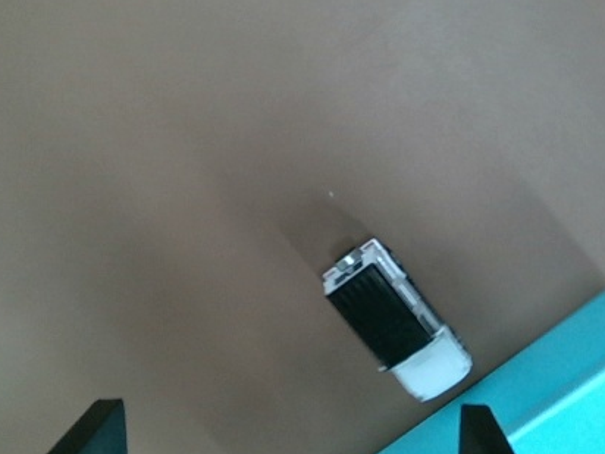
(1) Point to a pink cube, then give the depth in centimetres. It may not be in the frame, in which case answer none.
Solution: none
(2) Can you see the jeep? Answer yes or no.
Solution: Yes.
